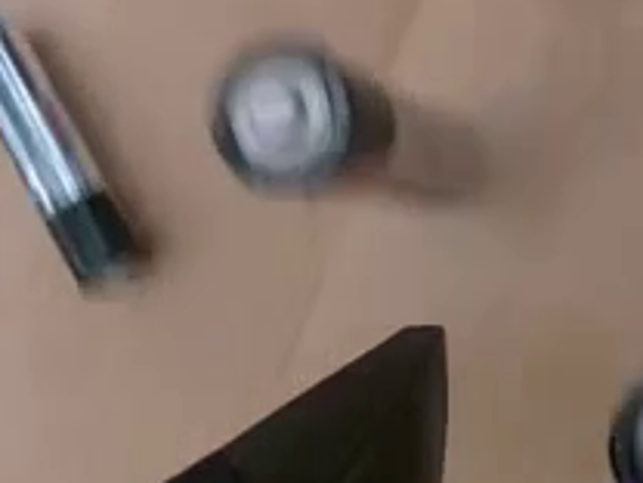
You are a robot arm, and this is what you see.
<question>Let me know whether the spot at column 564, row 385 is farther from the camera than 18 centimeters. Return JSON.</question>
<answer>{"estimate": false}</answer>
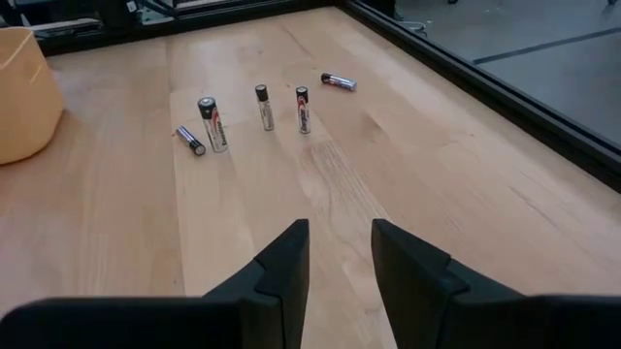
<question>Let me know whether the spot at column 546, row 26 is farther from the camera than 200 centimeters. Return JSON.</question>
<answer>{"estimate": true}</answer>
